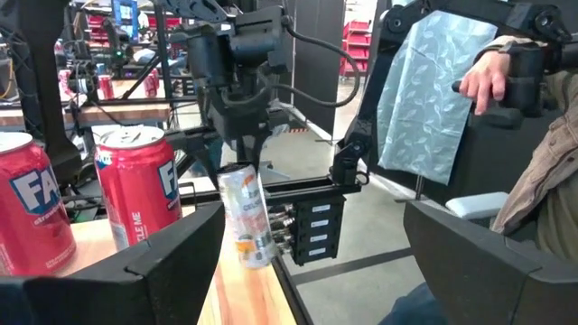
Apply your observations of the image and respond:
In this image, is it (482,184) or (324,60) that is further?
(324,60)

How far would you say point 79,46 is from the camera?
145.4 centimetres

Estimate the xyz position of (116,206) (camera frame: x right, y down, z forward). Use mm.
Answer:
(-150, 36, 251)

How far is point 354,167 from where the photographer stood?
71.7 cm

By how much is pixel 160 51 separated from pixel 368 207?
5.826 feet

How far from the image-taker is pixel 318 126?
12.578 feet

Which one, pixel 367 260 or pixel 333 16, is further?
pixel 333 16

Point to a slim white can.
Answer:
(246, 217)

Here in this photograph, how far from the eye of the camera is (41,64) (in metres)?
0.440

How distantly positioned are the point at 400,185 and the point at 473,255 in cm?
265.7

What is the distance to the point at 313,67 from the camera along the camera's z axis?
3.646m

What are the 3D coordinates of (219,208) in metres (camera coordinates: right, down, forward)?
(-0.025, 0.015, 0.101)

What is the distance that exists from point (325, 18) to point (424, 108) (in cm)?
181.8

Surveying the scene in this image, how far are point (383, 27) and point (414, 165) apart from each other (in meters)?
1.894

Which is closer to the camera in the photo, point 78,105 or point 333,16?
point 78,105

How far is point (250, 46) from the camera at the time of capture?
34.1 centimetres

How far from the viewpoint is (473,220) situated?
995 mm

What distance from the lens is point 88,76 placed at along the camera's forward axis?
1.338 meters
